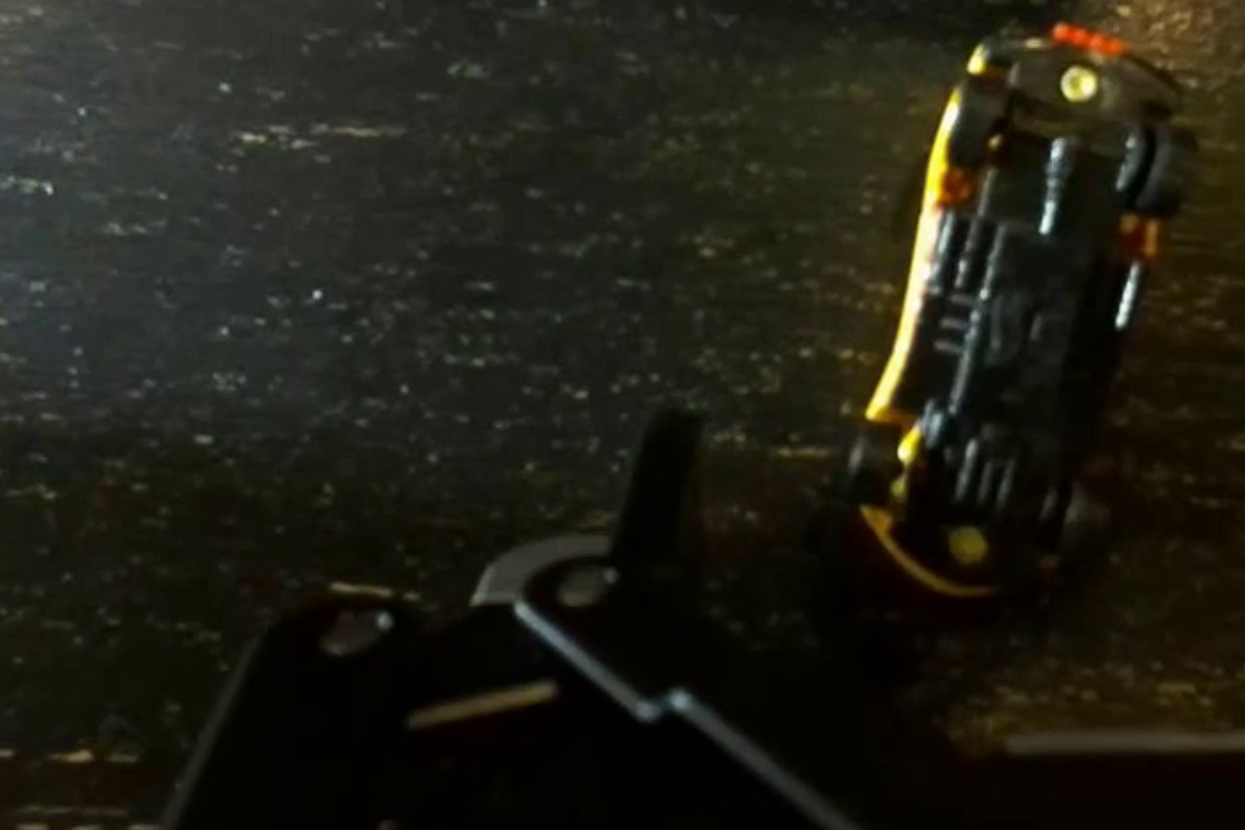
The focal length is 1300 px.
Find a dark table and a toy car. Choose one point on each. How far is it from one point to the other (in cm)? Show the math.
Dark table: at (293, 187), depth ≈ 17.7 cm
Toy car: at (1022, 311), depth ≈ 16.1 cm
Difference in the image plane ≈ 9.8 cm
Depth difference = 17.7 − 16.1 = 1.6 cm
Distance = √(difference in the image plane² + depth difference²) = √(9.8² + 1.6²) = 9.9 cm
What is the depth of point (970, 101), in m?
0.16
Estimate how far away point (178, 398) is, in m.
0.17
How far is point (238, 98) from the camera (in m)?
0.18
